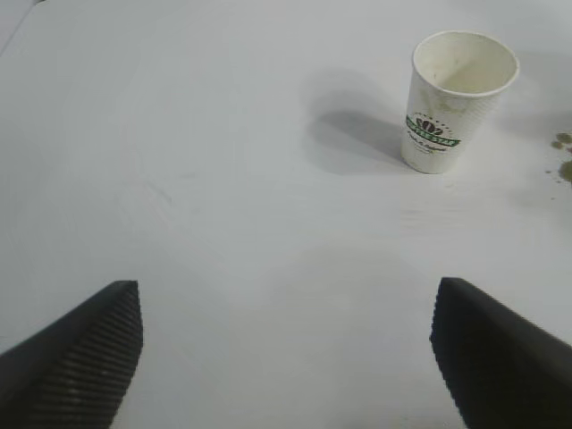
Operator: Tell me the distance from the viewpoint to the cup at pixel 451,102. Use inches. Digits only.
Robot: 14.6
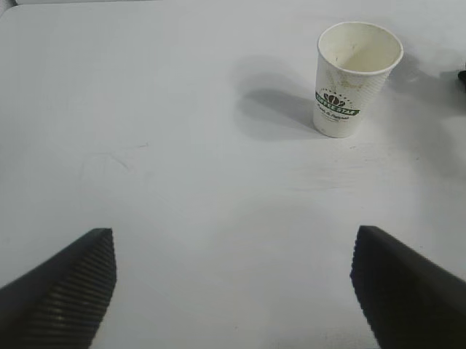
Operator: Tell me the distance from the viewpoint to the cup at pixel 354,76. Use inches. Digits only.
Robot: 14.5
